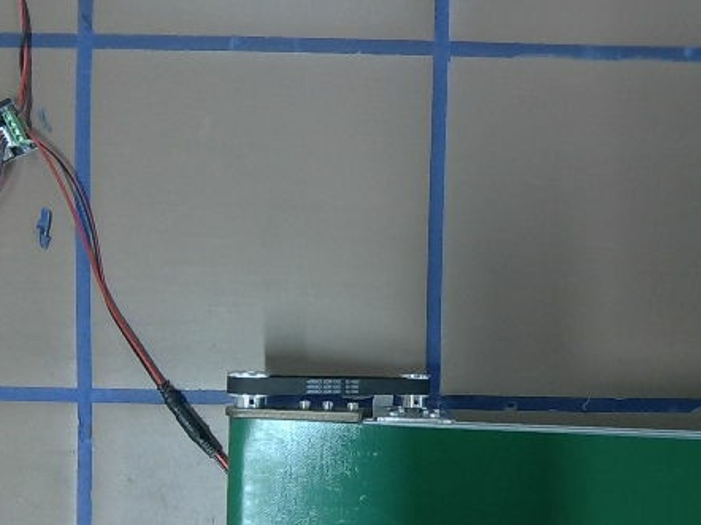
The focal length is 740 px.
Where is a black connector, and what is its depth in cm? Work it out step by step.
Location: (181, 408)
Edges: (163, 384), (218, 458)
Span in the image = sqrt((218 - 163)**2 + (458 - 384)**2) = 92 px
Real span ~ 6.3 cm
Distance = focal length * real span / span in the image = 740 * 6.3 / 92 = 50.7 cm
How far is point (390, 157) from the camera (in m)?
0.498
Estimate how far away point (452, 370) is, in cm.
50.4
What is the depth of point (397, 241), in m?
0.501
